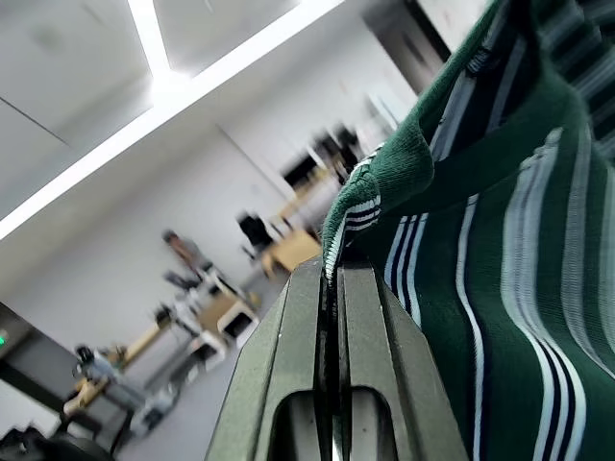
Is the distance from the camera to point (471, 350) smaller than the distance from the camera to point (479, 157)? yep
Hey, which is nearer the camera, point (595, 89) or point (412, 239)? point (412, 239)
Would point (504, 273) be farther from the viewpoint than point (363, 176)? yep
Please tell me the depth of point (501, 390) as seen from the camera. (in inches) 3.2 in
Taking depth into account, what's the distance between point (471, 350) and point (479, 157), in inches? 2.7 in
